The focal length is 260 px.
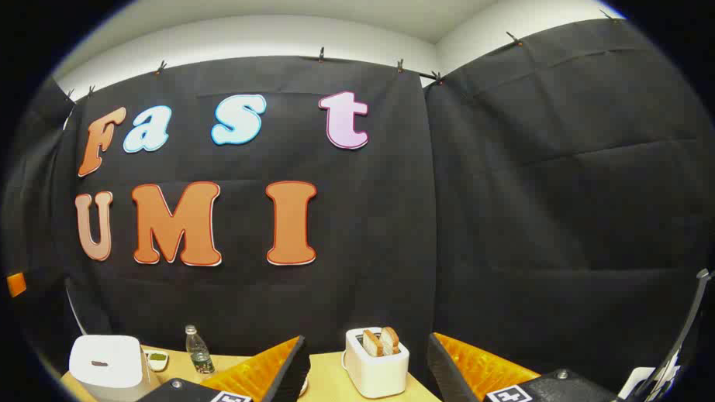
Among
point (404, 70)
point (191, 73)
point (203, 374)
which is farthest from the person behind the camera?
point (404, 70)

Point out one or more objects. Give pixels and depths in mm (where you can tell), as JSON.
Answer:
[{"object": "small bottle", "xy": [198, 352], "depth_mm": 415}, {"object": "white toaster", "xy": [376, 363], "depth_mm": 425}, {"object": "little dish", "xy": [157, 359]}, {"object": "cooker", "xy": [105, 366]}]

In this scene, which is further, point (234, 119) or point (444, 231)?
point (444, 231)

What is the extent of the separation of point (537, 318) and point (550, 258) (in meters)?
0.202

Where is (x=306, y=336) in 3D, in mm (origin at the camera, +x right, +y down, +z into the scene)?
(-180, 523, 729)

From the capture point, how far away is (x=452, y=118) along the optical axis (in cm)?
91.7

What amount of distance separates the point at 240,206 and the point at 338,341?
62.8 cm

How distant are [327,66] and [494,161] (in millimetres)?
769

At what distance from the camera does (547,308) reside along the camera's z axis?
48.0 cm

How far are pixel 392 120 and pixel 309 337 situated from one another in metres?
0.967

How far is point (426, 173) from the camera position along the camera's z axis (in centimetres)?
91.0

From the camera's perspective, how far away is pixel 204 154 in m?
0.704

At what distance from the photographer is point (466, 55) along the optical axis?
1332mm

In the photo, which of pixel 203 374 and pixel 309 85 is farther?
pixel 309 85

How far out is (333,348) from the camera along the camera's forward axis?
0.750 metres

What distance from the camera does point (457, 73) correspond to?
912mm

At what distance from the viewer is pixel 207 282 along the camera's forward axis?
0.657 m

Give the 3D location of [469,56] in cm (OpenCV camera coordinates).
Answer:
(73.8, -115.0, 131.0)
